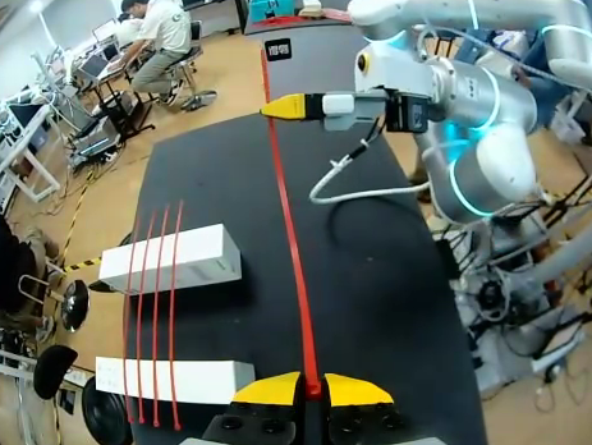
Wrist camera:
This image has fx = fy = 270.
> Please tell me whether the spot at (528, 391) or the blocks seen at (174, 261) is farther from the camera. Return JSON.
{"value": "spot at (528, 391)"}
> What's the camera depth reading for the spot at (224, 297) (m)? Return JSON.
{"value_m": 0.493}
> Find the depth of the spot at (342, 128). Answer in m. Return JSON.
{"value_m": 0.290}
